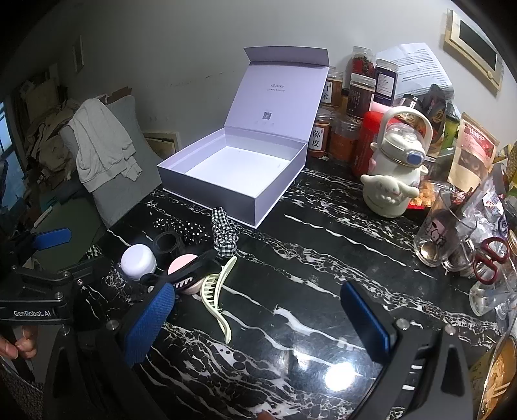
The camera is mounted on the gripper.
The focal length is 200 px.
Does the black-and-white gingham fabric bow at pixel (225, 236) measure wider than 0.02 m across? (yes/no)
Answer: Yes
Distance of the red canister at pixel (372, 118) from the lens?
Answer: 0.306 m
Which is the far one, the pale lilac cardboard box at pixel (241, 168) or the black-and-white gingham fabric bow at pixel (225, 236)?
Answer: The pale lilac cardboard box
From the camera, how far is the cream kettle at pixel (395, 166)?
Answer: 0.240 m
